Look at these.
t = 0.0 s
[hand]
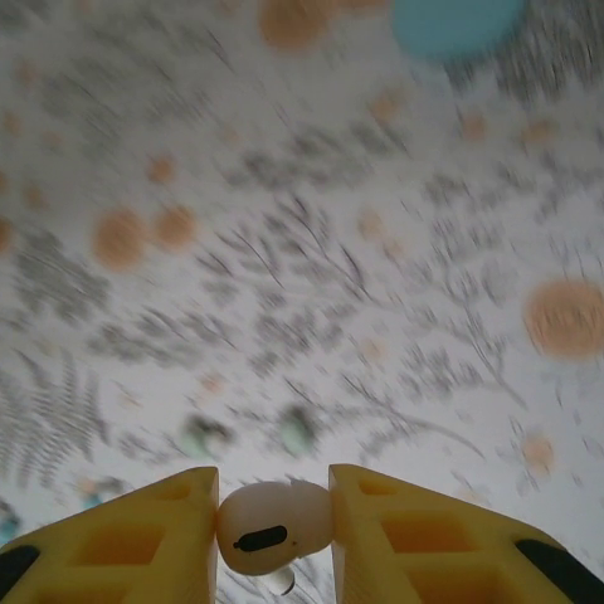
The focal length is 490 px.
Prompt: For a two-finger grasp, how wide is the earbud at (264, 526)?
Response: 0.8 in.

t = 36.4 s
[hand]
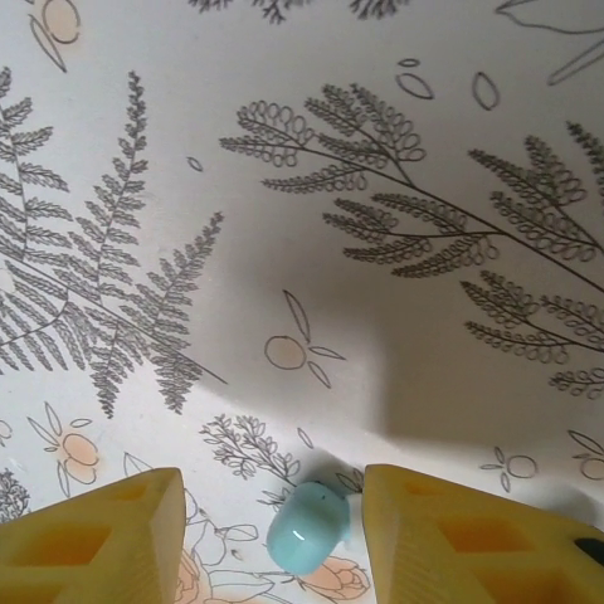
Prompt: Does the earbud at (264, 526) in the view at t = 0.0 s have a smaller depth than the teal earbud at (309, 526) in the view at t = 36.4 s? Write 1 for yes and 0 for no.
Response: 1

